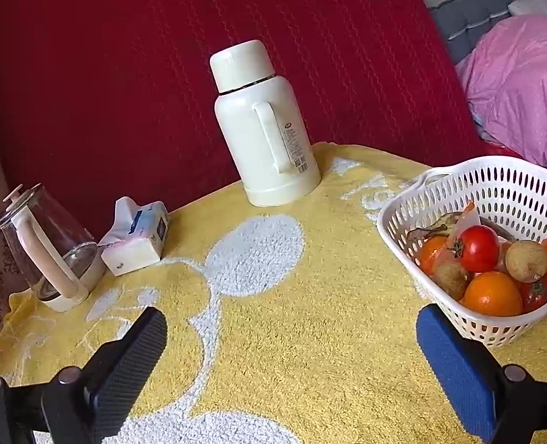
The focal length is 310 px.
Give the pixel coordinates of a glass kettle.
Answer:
(44, 248)

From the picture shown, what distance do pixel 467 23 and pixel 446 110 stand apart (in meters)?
0.680

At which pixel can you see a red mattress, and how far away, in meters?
[193, 9], 0.844 meters

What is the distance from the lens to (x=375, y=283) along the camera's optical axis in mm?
271

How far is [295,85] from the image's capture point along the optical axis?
94.4 centimetres

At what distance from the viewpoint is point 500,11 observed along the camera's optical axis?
1.129 metres

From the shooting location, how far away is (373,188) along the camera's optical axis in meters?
0.416

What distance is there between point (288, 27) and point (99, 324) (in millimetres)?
993

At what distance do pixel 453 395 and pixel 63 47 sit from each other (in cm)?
125.9

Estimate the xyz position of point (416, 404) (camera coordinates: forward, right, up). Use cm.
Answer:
(16.3, 9.1, -11.9)

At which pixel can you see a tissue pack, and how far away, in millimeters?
(137, 233), 443 millimeters

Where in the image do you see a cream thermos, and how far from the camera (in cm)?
[266, 127], 38.7 cm

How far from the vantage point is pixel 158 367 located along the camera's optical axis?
269 millimetres

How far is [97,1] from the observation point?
767 mm

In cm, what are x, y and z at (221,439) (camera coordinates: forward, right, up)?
(18.8, -4.1, -16.0)

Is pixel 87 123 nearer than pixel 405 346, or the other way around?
pixel 405 346

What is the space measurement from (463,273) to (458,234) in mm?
38

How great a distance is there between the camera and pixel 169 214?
569mm

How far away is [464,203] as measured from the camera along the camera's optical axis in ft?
0.843

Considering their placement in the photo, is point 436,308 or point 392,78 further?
point 392,78
